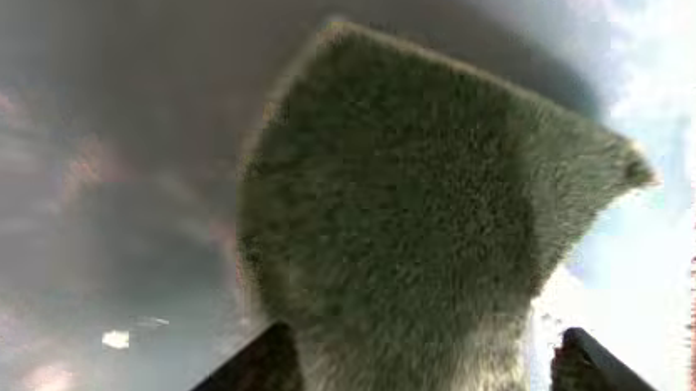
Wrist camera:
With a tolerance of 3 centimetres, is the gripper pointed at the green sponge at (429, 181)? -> yes
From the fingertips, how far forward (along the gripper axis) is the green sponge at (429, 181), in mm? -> 36 millimetres ahead.
